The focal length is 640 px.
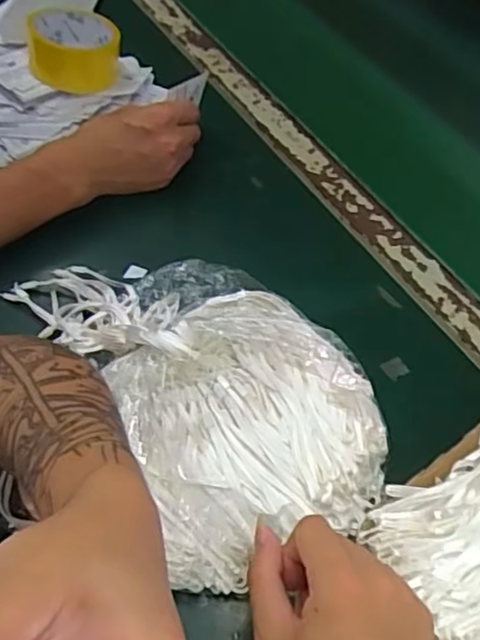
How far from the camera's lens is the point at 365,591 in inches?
11.99

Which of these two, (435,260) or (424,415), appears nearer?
(424,415)

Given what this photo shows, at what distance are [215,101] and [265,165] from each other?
112 mm

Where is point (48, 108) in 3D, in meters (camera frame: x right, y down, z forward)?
(-0.193, -0.214, 0.662)

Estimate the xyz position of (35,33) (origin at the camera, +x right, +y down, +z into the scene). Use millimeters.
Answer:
(-203, -284, 652)

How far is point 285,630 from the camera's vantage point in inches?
12.56

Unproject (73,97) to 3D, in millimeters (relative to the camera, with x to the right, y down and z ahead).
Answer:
(-171, -229, 673)

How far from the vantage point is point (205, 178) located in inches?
26.02

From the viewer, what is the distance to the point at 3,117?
66.6 centimetres

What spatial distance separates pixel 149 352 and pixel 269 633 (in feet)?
0.700

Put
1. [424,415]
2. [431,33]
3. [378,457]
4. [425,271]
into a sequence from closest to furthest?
[378,457]
[424,415]
[425,271]
[431,33]

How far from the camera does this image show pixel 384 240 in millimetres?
603

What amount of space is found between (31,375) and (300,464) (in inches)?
7.73

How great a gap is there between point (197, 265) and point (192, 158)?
0.172 meters

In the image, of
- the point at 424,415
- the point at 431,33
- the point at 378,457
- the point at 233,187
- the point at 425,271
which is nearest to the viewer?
the point at 378,457

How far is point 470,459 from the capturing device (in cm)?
43.5

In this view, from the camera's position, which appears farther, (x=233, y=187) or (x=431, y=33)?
(x=431, y=33)

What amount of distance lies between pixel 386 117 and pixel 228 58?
1.139 feet

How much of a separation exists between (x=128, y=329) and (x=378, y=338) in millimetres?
208

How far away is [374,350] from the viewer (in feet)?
1.742

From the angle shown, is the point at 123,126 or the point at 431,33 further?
the point at 431,33

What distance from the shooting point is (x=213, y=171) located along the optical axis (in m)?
0.663

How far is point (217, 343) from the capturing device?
0.495 metres
